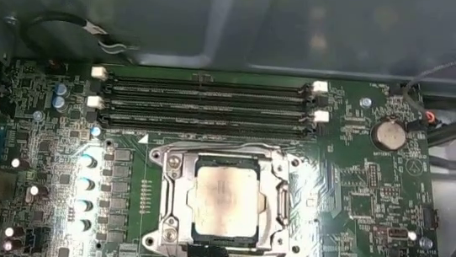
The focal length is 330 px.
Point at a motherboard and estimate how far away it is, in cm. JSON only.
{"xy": [138, 164], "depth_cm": 22.5}
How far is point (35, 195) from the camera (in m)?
0.208
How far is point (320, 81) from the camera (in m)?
0.223
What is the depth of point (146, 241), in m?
0.215
